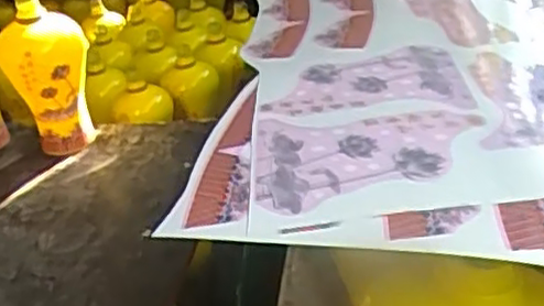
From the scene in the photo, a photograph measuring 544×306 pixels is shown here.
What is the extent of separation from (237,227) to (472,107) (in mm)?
148

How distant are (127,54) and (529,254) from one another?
1.204m

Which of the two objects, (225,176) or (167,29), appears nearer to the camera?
(225,176)

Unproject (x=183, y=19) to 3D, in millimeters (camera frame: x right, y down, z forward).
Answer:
(-164, -247, 1378)

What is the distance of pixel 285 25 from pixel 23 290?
1.332 feet

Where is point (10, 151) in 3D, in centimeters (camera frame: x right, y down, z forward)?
(-34.3, -0.2, 97.8)

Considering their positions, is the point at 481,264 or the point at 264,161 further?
the point at 264,161

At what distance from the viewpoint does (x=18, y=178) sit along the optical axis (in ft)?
3.121

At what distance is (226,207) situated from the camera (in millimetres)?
345

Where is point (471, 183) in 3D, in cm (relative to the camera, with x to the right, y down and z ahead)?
(8.7, 1.3, 32.6)

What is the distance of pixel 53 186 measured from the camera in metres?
0.922

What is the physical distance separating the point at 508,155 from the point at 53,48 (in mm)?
645

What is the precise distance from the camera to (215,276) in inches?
36.66

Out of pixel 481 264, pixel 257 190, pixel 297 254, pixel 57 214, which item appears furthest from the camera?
pixel 57 214

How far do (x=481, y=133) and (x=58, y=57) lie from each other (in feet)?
2.036

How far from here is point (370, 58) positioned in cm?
46.2

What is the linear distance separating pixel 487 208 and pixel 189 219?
130mm

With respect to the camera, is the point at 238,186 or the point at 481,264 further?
the point at 238,186

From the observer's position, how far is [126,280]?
0.757 metres

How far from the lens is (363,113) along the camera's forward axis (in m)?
0.405

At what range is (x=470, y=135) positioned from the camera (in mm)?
367

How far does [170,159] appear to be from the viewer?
95.3cm

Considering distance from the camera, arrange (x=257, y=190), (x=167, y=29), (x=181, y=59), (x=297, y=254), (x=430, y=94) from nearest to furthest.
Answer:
1. (x=257, y=190)
2. (x=430, y=94)
3. (x=297, y=254)
4. (x=181, y=59)
5. (x=167, y=29)
